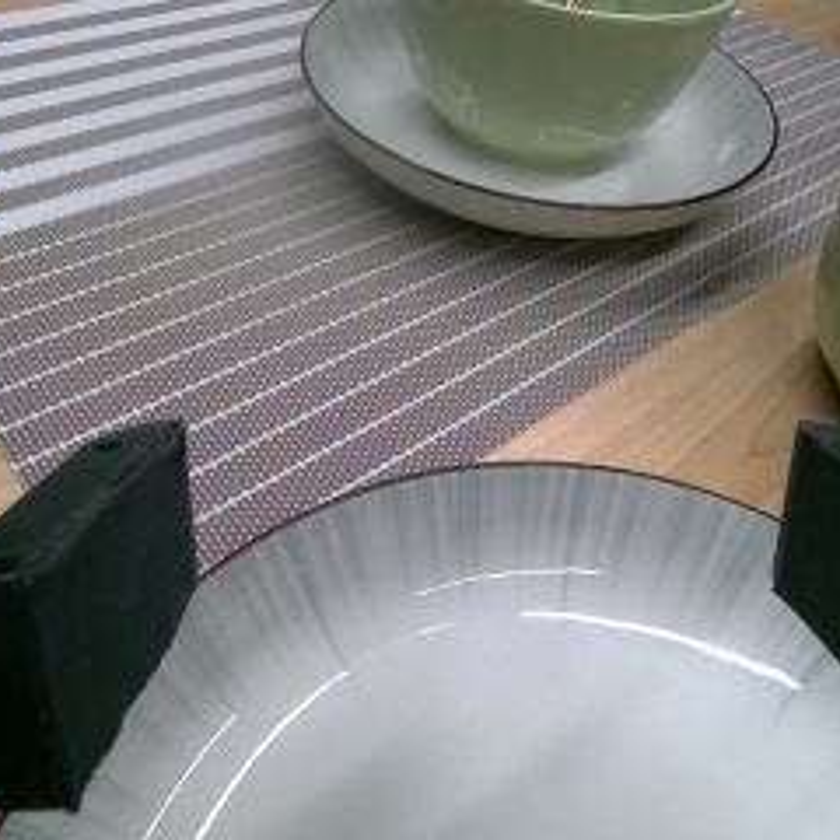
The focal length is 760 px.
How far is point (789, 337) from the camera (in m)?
0.251
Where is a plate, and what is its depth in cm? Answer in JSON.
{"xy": [498, 656], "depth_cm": 15.8}
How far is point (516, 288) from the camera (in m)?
0.249
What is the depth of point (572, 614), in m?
0.160
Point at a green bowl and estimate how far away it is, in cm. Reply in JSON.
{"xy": [551, 78], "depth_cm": 23.6}
